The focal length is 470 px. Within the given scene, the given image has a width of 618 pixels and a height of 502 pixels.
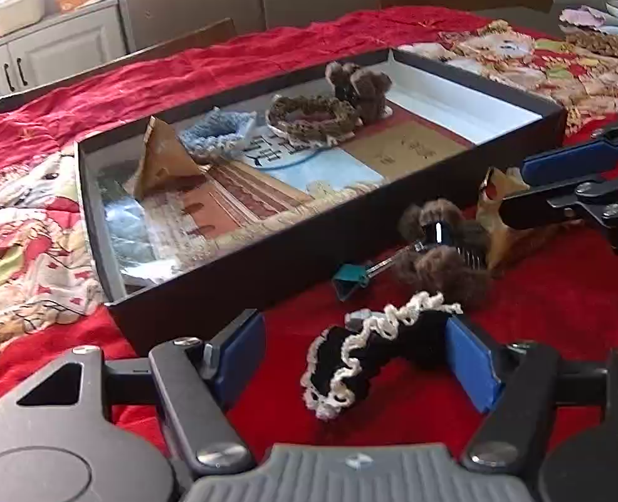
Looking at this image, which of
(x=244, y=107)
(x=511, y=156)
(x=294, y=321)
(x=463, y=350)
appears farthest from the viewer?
(x=244, y=107)

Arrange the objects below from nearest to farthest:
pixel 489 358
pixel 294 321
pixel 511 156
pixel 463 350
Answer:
pixel 489 358, pixel 463 350, pixel 294 321, pixel 511 156

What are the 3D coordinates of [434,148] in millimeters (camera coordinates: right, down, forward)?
(92, -75, 331)

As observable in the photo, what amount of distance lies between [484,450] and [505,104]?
1.127 ft

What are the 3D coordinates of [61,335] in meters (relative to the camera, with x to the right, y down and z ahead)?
(-0.139, 0.049, 0.232)

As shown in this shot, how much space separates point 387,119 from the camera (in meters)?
0.38

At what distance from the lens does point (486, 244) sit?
0.747ft

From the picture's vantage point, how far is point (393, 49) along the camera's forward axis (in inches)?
17.34

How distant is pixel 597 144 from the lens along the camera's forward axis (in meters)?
0.20

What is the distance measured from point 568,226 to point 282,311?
0.17 metres

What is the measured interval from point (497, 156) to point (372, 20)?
1.705 ft

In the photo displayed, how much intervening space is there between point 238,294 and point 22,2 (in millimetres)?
1858

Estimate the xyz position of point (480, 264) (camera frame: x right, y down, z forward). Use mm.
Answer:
(82, 8, 214)

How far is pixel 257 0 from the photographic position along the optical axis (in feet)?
4.51

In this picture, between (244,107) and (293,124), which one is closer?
(293,124)

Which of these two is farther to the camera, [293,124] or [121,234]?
[293,124]

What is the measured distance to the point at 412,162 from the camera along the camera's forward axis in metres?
0.32

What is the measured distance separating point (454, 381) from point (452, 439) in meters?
0.03

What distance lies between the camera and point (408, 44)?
560mm

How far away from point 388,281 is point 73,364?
0.568ft

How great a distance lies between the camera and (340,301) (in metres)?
0.23

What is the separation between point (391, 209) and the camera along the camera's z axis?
0.802 ft

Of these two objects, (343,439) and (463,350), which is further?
(343,439)
